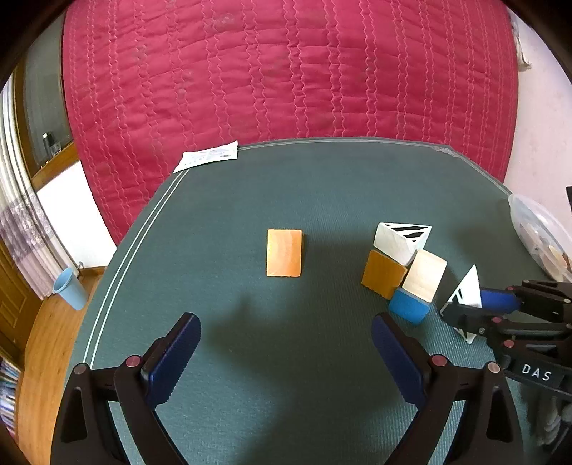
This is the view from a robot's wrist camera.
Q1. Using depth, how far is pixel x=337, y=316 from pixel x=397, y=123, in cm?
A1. 60.8 centimeters

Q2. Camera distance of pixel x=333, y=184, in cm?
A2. 30.8 centimeters

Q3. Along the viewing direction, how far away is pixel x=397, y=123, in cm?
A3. 50.1 centimeters

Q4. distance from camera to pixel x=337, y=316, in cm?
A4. 15.9 centimeters

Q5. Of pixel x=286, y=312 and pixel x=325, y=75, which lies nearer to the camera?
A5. pixel x=286, y=312

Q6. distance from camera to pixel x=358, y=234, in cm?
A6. 22.5 centimeters

